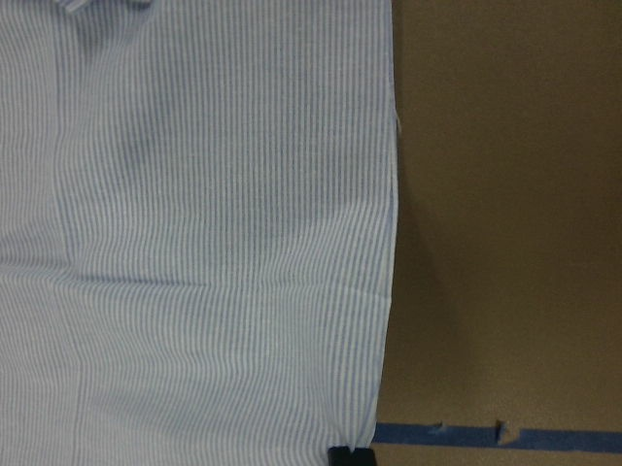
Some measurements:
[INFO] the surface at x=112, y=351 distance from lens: 21.4 centimeters
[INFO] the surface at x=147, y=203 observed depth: 20.6 centimeters
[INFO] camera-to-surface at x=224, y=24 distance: 19.1 centimeters
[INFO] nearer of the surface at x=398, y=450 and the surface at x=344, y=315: The surface at x=344, y=315
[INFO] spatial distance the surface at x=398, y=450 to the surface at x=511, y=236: 11.0 centimeters
